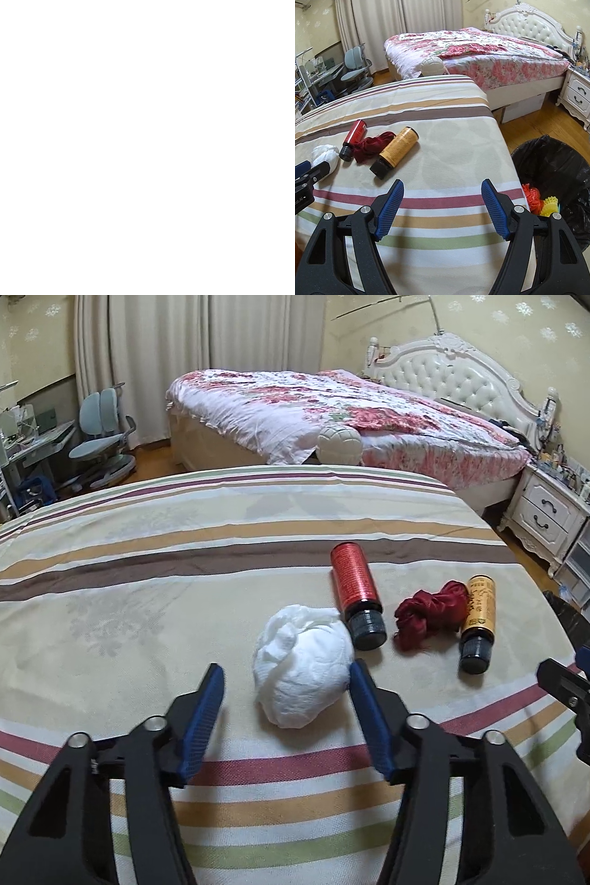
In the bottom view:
how wide the crumpled white tissue wad at (302, 665) is? 40 mm
The striped bedspread at (101, 576) vs the crumpled white tissue wad at (302, 665), which is nearer the lens? The crumpled white tissue wad
